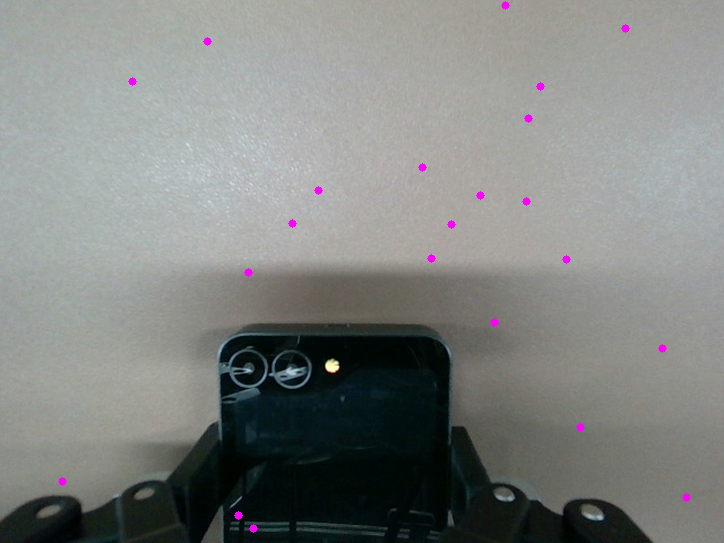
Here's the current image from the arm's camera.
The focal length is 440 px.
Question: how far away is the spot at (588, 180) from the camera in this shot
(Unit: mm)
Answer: 153

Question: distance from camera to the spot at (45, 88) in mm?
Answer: 135

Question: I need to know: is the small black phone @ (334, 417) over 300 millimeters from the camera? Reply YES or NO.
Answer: NO

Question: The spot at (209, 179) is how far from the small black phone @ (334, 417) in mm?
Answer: 85

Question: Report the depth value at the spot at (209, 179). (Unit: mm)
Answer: 142

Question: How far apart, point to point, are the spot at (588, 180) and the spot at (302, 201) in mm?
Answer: 100

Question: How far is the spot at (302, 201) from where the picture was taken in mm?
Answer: 145

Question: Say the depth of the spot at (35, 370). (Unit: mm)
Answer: 142

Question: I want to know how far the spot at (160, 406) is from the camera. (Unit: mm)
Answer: 147

